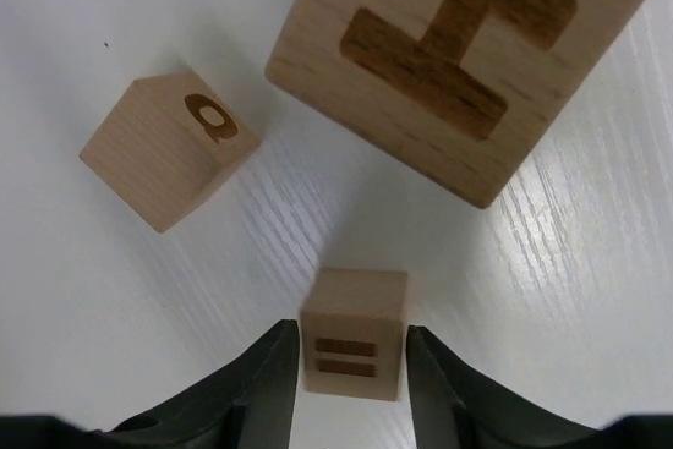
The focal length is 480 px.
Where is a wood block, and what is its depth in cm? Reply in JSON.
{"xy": [170, 143], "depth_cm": 12.1}
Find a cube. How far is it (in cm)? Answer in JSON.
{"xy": [353, 315], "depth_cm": 13.5}
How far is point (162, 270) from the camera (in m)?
0.17
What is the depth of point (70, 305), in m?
0.19
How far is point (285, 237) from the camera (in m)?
0.16
